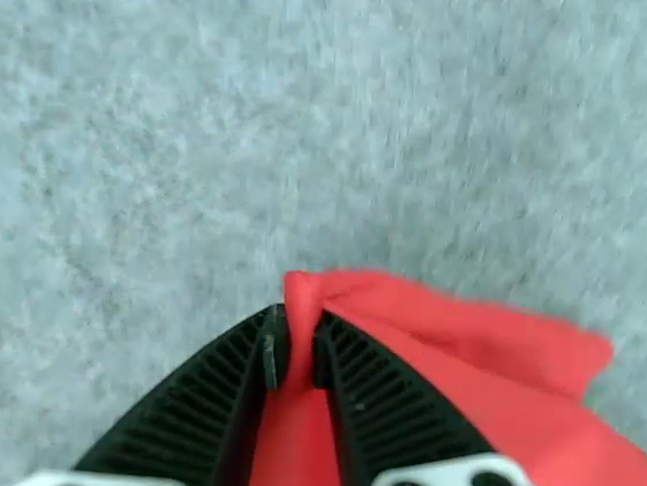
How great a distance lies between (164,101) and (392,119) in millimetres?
70

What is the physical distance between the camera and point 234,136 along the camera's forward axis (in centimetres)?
15.6

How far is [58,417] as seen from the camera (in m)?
0.16

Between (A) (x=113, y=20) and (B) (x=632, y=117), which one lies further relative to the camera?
(B) (x=632, y=117)

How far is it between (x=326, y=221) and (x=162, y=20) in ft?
0.25

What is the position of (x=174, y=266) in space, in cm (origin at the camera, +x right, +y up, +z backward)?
(-4.5, -0.7, -15.9)

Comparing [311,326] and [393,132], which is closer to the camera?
[311,326]

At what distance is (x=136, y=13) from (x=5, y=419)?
0.12 metres

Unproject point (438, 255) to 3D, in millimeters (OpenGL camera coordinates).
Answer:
(40, -4, -181)

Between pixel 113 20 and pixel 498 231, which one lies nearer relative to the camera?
pixel 113 20

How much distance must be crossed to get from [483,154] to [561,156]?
0.100 ft

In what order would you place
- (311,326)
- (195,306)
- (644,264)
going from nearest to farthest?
(311,326) < (195,306) < (644,264)

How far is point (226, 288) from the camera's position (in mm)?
163

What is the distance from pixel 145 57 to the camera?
147 millimetres

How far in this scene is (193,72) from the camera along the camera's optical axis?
15.1 centimetres

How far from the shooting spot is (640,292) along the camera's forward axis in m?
0.21

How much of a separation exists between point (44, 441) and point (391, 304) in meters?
0.11

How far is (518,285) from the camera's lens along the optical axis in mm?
192

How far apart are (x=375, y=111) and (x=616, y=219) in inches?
4.09

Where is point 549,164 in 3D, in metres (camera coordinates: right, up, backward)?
(0.079, 0.028, -0.185)

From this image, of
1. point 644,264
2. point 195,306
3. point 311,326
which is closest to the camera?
point 311,326

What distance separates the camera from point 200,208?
157mm

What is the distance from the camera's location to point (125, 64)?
146mm
